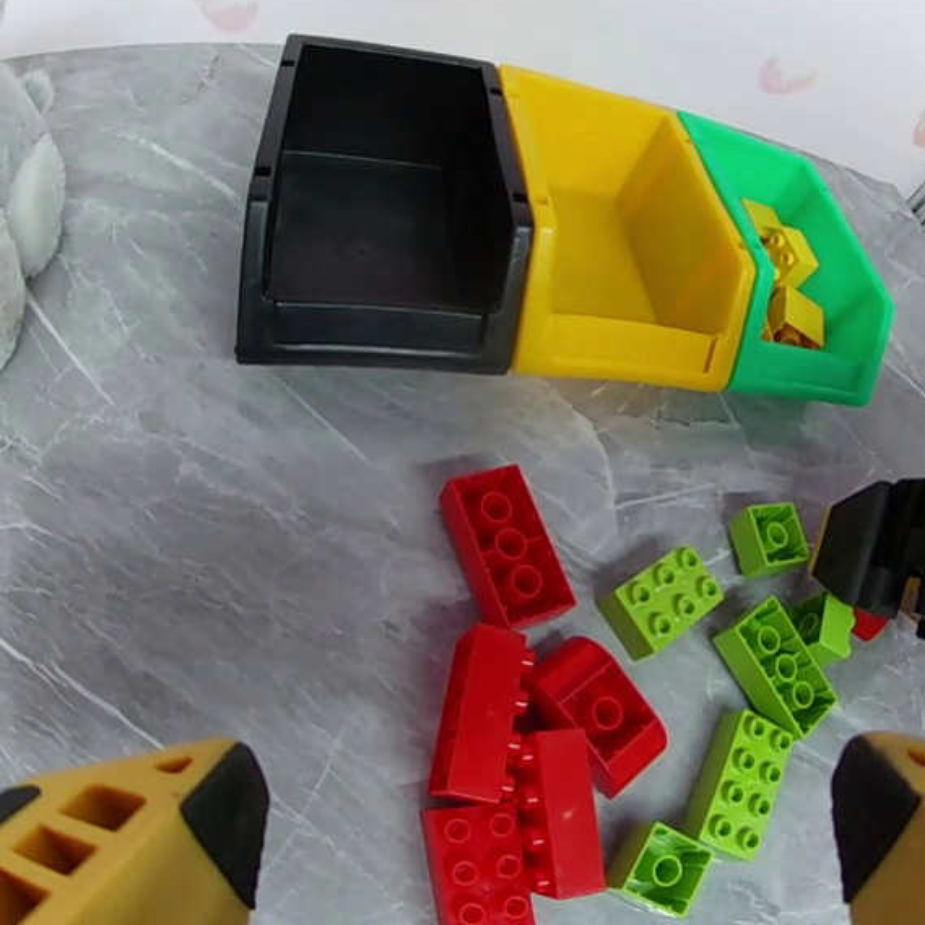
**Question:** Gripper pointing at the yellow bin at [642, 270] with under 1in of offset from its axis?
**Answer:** No.

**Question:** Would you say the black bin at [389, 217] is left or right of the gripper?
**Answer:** Left.

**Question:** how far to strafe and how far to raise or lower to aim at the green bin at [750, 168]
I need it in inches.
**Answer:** Right by 5.4in; up by 2.2in.

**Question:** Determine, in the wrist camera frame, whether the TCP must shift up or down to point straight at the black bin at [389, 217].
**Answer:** Up.

